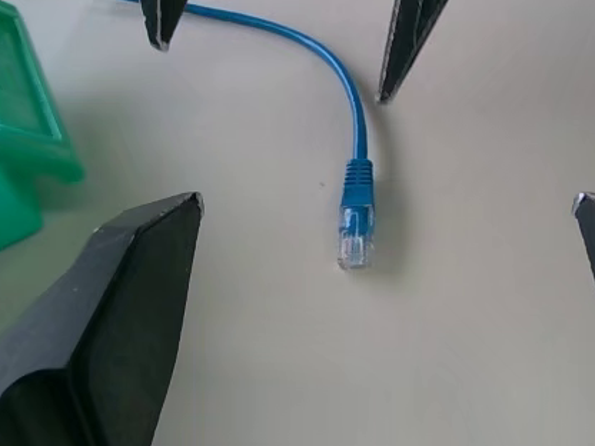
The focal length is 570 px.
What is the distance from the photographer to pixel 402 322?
17.1cm

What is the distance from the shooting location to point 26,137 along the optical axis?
189mm

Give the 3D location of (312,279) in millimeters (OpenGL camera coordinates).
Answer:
(5, -18, -186)

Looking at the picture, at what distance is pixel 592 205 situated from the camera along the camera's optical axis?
0.310 ft

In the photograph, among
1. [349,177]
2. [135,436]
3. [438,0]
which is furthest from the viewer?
[349,177]

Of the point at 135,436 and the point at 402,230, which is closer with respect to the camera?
the point at 135,436

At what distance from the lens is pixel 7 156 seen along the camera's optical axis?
0.182 metres

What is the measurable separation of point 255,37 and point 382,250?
13.3 cm

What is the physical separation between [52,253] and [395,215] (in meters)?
0.123

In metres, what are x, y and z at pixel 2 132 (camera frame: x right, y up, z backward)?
(-0.092, 0.029, -0.183)

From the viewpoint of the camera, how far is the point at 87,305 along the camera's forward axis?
0.069m

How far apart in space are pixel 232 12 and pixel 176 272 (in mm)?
213

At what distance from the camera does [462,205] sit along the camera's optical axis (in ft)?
0.628

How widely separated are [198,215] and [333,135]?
12.2 cm

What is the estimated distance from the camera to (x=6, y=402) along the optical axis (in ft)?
0.198

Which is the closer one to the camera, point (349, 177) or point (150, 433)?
point (150, 433)

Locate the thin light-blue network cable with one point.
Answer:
[358, 120]

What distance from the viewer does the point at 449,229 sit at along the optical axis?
0.187 m
